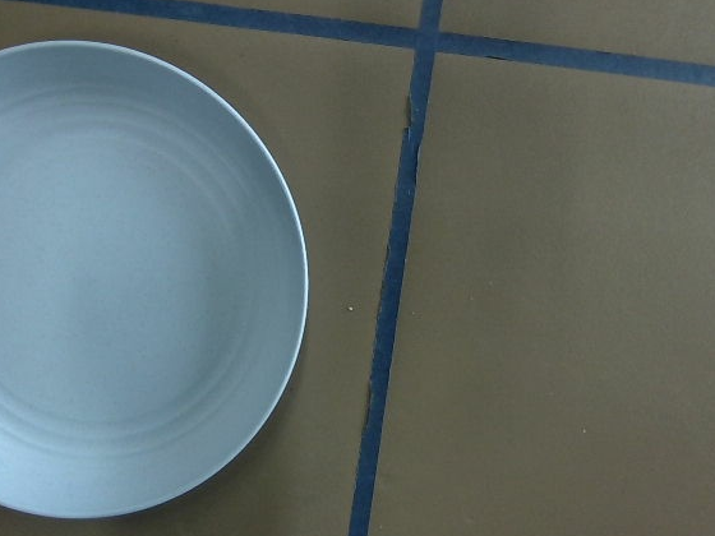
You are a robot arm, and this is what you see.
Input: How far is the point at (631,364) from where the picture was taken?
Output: 30.9 cm
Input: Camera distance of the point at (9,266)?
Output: 29.5 cm
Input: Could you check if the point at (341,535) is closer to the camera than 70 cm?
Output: Yes
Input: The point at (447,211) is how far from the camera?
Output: 30.5 cm
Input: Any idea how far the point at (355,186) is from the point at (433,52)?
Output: 7.8 cm
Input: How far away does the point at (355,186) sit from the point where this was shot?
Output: 30.4 cm
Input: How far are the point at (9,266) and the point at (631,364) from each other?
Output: 32.3 cm
